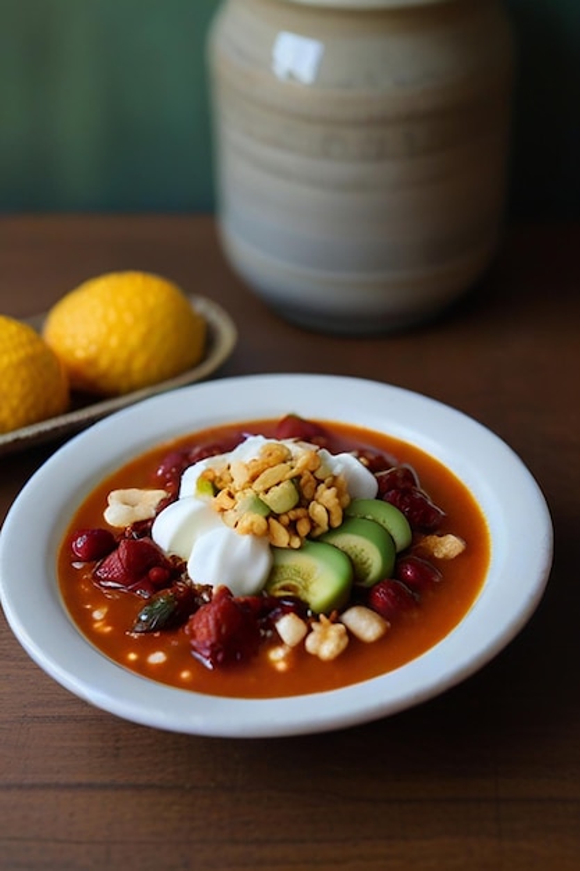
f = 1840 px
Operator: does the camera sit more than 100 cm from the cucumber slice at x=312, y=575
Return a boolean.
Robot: False
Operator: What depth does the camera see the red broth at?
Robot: 68.8 cm
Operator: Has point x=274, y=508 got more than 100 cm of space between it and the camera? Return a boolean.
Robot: False
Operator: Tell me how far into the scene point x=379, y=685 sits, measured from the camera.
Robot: 66.6 cm
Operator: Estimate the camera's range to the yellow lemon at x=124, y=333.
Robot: 88.5 cm
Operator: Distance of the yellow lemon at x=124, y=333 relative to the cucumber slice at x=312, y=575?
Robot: 21.6 cm
